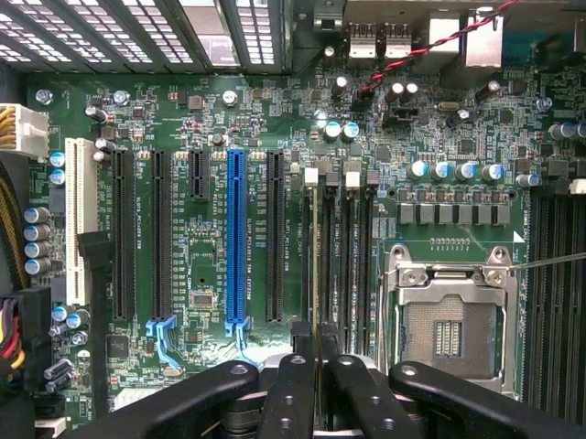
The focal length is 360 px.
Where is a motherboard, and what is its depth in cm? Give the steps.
Pixel: (261, 203)
Opposite edges: (49, 250), (528, 233)
Span in the image = sqrt((528 - 49)^2 + (250 - 233)^2) = 479 px
Actual span ≈ 26.4 cm
Depth = focal length * actual span / span in the image = 360 * 26.4 / 479 = 19.8 cm
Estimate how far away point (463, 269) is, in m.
0.19
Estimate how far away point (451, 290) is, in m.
0.19
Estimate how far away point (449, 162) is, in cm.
19.6
